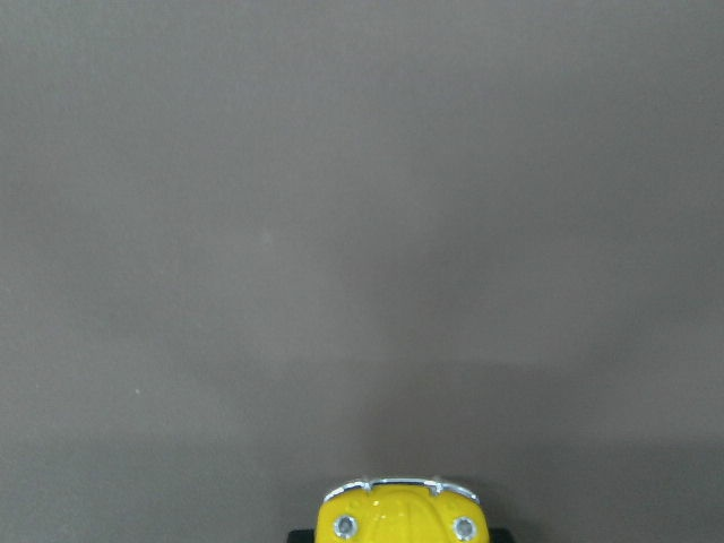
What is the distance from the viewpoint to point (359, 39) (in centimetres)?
15.8

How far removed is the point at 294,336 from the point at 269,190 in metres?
0.047

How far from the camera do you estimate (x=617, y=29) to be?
162 mm

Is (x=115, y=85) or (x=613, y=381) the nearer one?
(x=115, y=85)

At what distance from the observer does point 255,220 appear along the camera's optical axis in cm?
16.4

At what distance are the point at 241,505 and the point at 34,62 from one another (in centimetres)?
15.2

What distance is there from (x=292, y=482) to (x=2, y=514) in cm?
9.6

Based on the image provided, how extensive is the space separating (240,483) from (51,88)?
13.7 cm

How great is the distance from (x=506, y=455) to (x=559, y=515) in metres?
0.030

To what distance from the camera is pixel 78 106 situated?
6.16 inches

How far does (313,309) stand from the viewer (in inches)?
6.64

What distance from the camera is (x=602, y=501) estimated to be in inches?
7.21

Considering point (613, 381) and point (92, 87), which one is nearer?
point (92, 87)

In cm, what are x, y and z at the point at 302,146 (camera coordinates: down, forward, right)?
(-3.9, 16.2, -1.8)

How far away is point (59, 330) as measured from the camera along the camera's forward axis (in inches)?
6.50

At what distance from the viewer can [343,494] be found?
0.485 ft

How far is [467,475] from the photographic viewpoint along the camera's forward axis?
17.9cm

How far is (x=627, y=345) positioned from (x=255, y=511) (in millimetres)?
137

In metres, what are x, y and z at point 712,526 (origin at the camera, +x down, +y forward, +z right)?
(0.091, 0.187, 0.126)

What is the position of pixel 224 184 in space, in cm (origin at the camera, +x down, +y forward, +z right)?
(-2.7, 16.2, -4.2)
